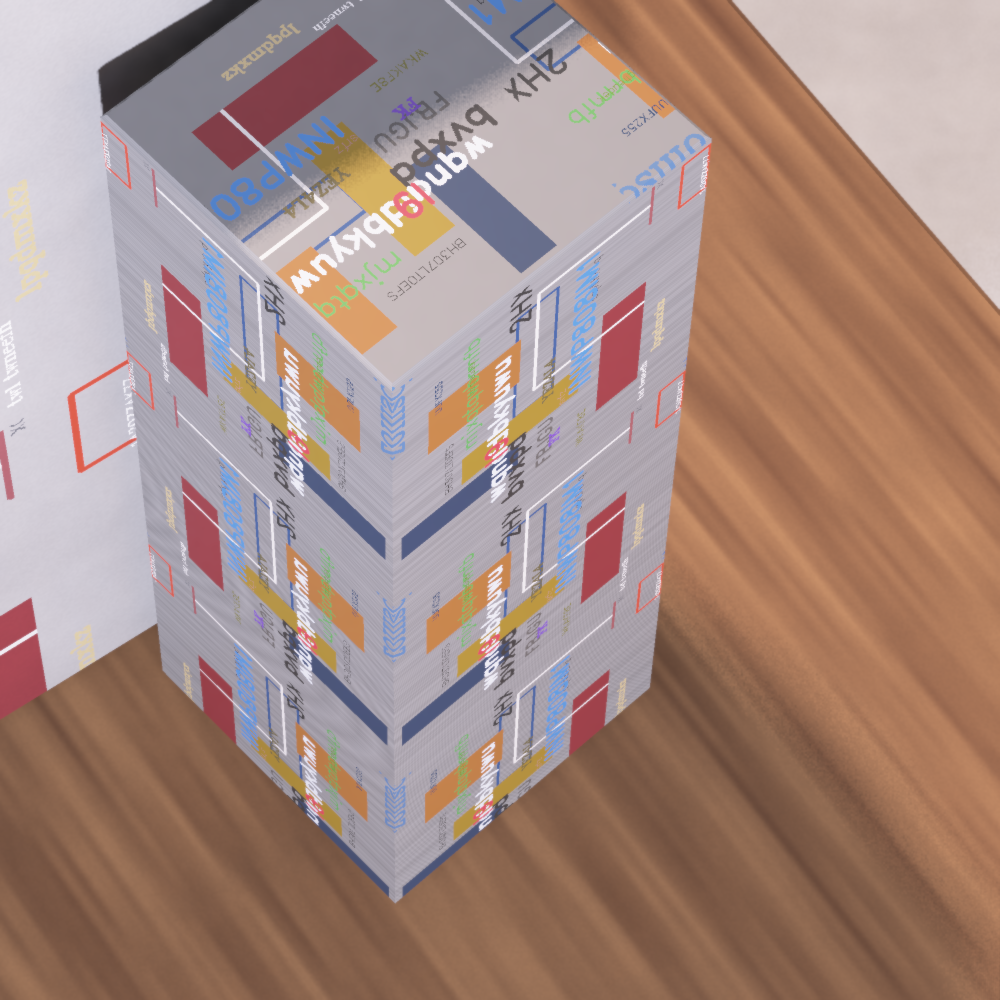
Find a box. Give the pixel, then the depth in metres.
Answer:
[406,395], 0.680 metres

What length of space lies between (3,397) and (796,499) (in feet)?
0.667

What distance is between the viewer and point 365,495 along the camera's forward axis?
2.347 feet

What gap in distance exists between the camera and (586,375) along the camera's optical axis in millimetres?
732

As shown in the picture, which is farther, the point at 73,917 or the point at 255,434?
the point at 73,917

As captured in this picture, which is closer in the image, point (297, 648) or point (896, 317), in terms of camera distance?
point (297, 648)

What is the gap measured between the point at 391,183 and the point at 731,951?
0.223 m

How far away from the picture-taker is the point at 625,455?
0.773 metres

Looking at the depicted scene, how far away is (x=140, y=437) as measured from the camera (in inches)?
31.15

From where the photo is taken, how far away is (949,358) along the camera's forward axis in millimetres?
920

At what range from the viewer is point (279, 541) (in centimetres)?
76.6

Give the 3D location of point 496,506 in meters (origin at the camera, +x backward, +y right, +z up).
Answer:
(-0.743, -0.001, -0.001)

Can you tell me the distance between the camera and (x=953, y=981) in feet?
2.786

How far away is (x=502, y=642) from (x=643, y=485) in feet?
0.131

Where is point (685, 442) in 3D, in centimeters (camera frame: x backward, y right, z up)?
(-90.9, 4.0, 1.2)

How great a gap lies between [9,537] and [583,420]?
0.131 m

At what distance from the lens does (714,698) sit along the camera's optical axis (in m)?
0.879

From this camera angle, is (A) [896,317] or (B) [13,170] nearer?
(B) [13,170]
